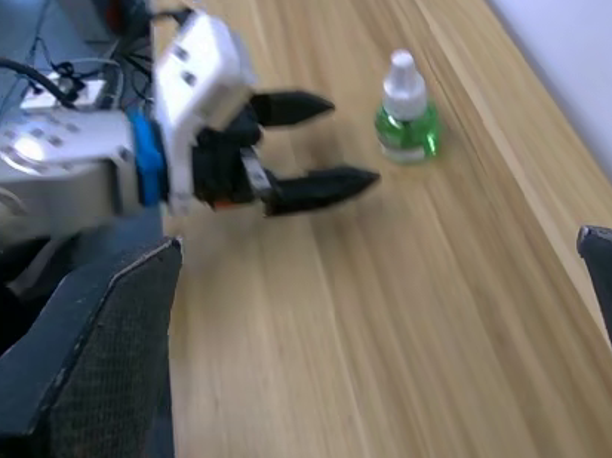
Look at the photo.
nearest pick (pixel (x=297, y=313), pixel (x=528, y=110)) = pixel (x=297, y=313)
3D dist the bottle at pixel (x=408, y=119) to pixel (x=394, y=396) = 18 cm
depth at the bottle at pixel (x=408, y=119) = 38 cm
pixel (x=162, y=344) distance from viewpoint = 10 cm
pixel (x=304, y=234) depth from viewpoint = 41 cm
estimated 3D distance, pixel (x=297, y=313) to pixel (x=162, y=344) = 28 cm
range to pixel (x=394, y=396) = 34 cm
